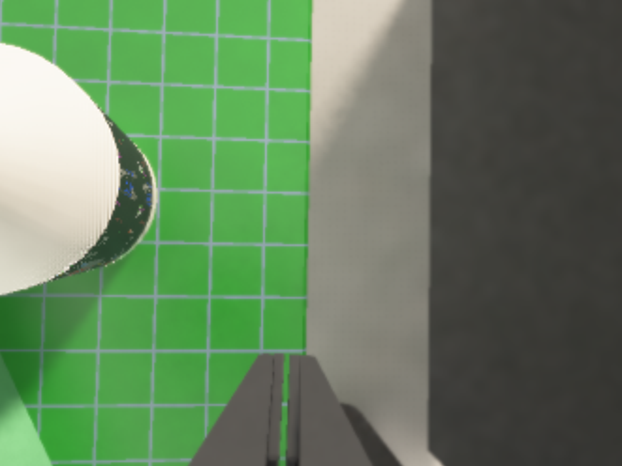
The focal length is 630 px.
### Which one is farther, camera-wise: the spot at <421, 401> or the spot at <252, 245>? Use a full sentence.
Out of the spot at <421, 401> and the spot at <252, 245>, the one further from the camera is the spot at <421, 401>.

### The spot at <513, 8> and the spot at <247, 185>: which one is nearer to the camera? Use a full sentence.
When the spot at <513, 8> and the spot at <247, 185> are compared by distance to the camera, the closer is the spot at <247, 185>.

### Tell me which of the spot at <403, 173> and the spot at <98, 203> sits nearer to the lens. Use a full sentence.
Weighing the spot at <403, 173> against the spot at <98, 203> for camera distance, the nearer is the spot at <98, 203>.

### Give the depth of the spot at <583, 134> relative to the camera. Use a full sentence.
As far as I can tell, the spot at <583, 134> is 67.3 centimetres from the camera.

